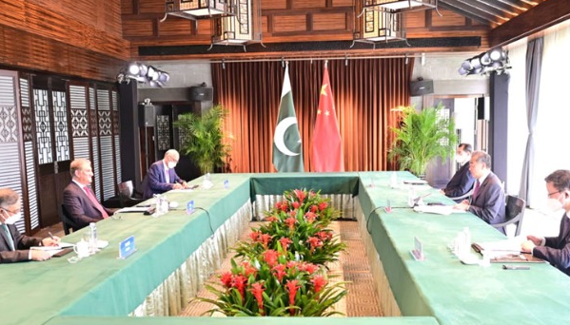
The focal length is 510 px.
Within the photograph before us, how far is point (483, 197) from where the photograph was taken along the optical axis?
4185 millimetres

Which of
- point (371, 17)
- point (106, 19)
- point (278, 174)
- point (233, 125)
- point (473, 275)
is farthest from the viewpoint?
point (233, 125)

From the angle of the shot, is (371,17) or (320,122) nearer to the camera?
(371,17)

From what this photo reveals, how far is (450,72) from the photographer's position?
9.34m

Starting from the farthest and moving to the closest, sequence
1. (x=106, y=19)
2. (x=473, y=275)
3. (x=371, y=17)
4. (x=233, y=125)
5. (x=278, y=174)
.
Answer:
1. (x=233, y=125)
2. (x=106, y=19)
3. (x=278, y=174)
4. (x=371, y=17)
5. (x=473, y=275)

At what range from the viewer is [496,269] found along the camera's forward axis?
2.40 meters

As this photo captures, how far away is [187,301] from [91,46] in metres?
5.28

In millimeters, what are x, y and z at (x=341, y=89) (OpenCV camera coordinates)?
(1057, -1368, 9635)

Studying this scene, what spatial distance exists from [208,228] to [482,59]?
506 cm

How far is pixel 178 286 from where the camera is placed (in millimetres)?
3497

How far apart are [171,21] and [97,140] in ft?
8.29

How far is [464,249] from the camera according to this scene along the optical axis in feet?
8.49

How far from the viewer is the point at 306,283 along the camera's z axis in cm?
254

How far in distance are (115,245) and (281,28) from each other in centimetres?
661

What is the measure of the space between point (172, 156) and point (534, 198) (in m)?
5.19

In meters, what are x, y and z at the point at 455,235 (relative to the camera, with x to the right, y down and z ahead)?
(1.05, 0.45, 3.15)

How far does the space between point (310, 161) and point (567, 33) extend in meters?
4.84

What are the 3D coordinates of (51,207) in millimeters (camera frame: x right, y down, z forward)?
(-3087, 599, 6823)

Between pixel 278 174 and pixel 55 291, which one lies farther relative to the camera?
pixel 278 174

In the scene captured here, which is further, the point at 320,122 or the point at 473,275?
the point at 320,122

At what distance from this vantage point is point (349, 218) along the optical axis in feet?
22.0

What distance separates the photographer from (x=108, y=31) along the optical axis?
8441 millimetres

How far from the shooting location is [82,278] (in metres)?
2.37
